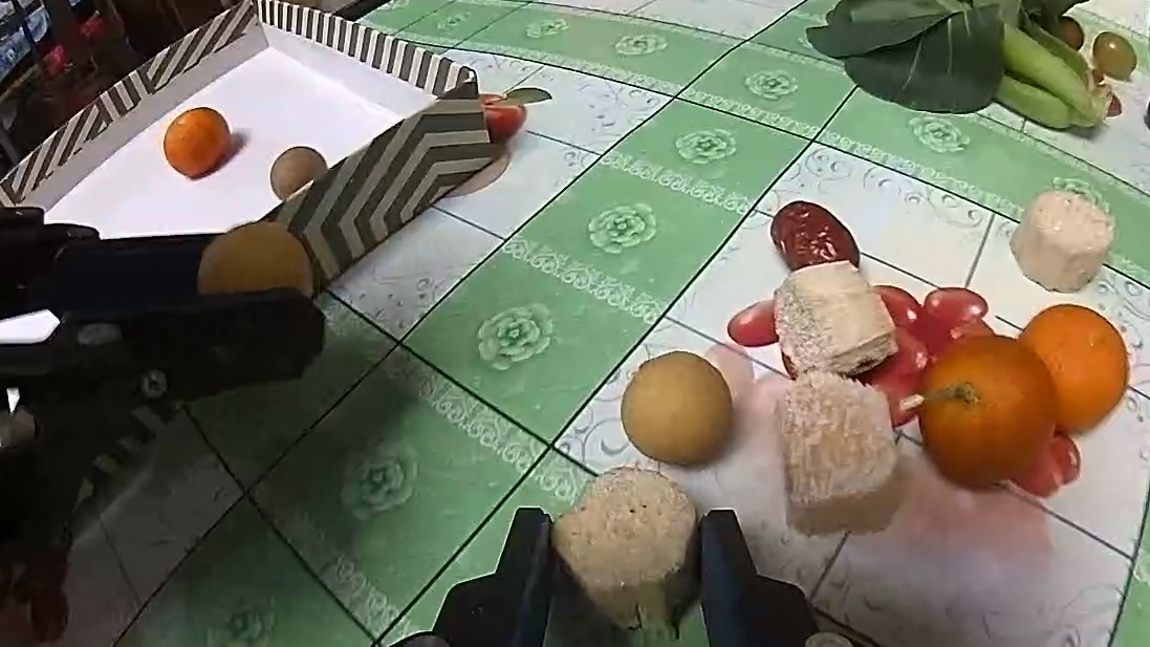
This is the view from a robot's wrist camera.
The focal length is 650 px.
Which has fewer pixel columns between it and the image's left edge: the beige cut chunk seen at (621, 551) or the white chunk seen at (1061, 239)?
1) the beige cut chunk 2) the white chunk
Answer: 1)
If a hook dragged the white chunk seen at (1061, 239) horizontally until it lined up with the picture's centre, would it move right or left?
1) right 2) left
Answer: 2)
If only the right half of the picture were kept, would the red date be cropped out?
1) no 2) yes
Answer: 1)
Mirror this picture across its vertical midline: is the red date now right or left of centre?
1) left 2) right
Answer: 1)
